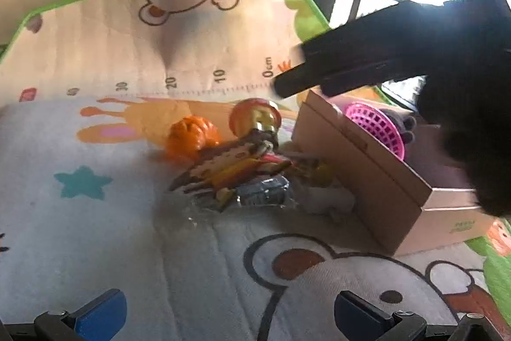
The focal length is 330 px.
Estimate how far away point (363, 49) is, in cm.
14.3
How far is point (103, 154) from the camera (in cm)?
27.1
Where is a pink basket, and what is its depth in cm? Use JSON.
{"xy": [376, 127], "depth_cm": 33.3}
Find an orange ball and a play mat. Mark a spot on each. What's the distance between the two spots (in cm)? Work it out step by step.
Orange ball: pixel (191, 136), depth ~ 27.8 cm
Play mat: pixel (54, 232), depth ~ 18.8 cm
Gap in the image plane ~ 11.1 cm
Depth gap = 27.8 - 18.8 = 9.0 cm
Straight-line distance = sqrt(gap in the image plane**2 + depth gap**2) = sqrt(11.1**2 + 9.0**2) = 14.3 cm
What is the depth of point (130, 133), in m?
0.310
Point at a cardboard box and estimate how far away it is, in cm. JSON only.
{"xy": [372, 175], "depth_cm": 26.1}
